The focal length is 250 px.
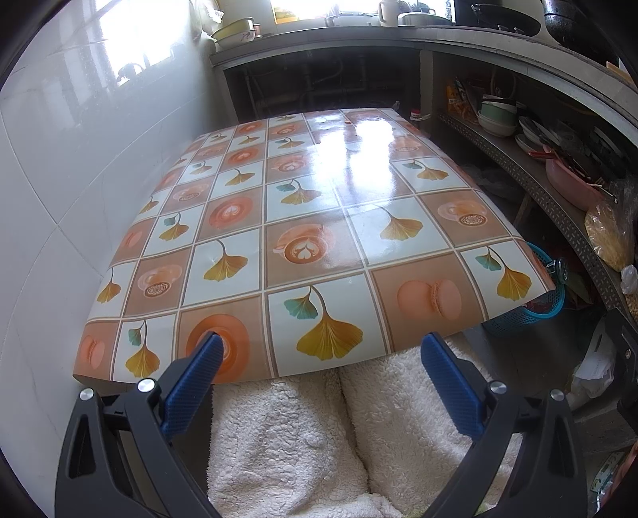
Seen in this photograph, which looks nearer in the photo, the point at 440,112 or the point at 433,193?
the point at 433,193

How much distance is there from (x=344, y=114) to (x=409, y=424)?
0.619 metres

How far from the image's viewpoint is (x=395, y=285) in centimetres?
20.7

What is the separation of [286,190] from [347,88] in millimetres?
1317

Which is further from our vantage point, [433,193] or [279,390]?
[433,193]

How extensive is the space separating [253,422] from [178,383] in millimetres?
126

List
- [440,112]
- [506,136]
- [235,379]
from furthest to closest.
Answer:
[440,112] > [506,136] > [235,379]

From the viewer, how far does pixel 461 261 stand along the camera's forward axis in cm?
21.0

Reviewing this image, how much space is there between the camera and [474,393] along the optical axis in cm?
6.1

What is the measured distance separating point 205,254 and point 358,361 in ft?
0.684

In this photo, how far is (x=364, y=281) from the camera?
0.214 meters

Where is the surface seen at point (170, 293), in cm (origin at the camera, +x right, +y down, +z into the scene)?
(-16.8, 2.8, 23.9)

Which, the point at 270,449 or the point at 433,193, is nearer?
the point at 270,449

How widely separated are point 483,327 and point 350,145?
2.017 feet

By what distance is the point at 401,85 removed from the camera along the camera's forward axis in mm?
1140

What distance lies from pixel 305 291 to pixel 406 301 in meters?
0.088

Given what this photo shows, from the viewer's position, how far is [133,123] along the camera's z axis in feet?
1.211

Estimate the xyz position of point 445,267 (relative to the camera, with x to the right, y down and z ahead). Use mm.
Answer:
(119, -1, 211)

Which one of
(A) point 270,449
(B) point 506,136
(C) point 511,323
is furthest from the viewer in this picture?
(B) point 506,136

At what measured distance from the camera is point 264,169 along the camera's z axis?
38.2 centimetres

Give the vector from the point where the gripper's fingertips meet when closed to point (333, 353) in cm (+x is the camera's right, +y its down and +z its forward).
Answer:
(1.2, 3.2, 5.6)

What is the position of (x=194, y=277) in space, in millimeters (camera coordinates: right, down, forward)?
(-138, 11, 248)

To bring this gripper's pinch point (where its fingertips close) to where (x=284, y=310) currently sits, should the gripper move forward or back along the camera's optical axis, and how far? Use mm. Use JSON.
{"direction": "forward", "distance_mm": 77}

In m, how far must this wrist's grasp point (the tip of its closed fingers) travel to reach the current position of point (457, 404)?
0.081

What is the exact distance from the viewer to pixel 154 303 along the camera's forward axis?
23.2 cm

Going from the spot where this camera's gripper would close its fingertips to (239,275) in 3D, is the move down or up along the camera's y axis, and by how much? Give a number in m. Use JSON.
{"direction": "up", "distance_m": 0.028}

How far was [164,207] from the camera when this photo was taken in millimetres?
361
